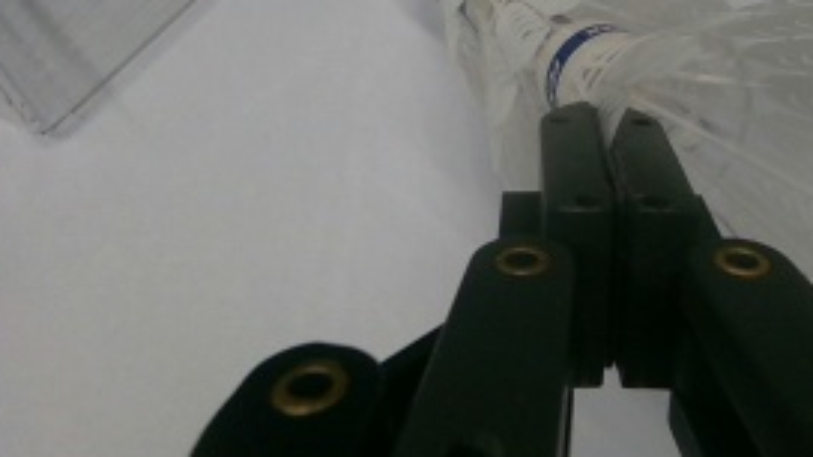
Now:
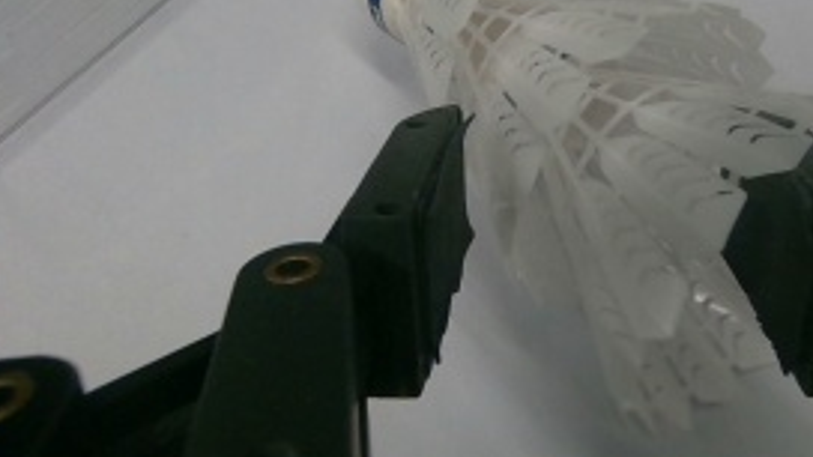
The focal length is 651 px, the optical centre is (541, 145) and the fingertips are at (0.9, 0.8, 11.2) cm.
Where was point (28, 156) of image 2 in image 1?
[142, 81]
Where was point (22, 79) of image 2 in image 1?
[133, 21]
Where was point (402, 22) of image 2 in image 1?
out of view
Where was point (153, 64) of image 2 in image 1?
[236, 5]
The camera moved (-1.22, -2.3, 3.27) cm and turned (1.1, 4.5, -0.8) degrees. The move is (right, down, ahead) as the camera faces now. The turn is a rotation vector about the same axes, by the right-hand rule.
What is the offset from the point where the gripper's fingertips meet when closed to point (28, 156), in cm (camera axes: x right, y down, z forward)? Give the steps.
Match in image 1: (142, 81)
Lens distortion: small
Without the rotation = (142, 81) rotated by (-1.1, -4.5, 0.8) degrees = (70, 84)
Disparity in y = 84 - 156 = -72 px
Pixels from centre = 84 - 145 = -61 px
Depth = (focal length * move down - pixels from centre * move ahead) / disparity = (651 * (-2.3) - (-61) * 3.27) / (-72) = (-1497.3 - (-199.47)) / (-72) = -1297.83 / (-72) = 18.0 cm
Right of the camera = (x - centre x) * depth / focal length = (28 - 541) * 18.0 / 651 = -14.2 cm
Down from the camera = (y - centre y) * depth / focal length = (156 - 145) * 18.0 / 651 = 0.3 cm
From the fingertips = (right, down, depth) - fingertips = (-14.2, 0.3, 18.0) - (0.9, 0.8, 11.2) = (-15.1, -0.5, 6.8) cm
If I closed now, would that point be between the fingertips? no
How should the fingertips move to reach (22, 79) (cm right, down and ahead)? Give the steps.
Match in image 1: (133, 21)
Lens distortion: small
Without the rotation = (133, 21) rotated by (-1.1, -4.5, 0.8) degrees = (61, 21)
Disparity in y = 21 - 79 = -58 px
Pixels from centre = 21 - 145 = -124 px
Depth = (focal length * move down - pixels from centre * move ahead) / disparity = (651 * (-2.3) - (-124) * 3.27) / (-58) = (-1497.3 - (-405.48)) / (-58) = -1091.82 / (-58) = 18.8 cm
Right of the camera ≈ -15.1 cm
Down from the camera ≈ -2.0 cm
From the fingertips = (right, down, depth) - fingertips = (-15.1, -2.0, 18.8) - (0.9, 0.8, 11.2) = (-16.0, -2.8, 7.6) cm
If I closed now, would that point be between the fingertips? no
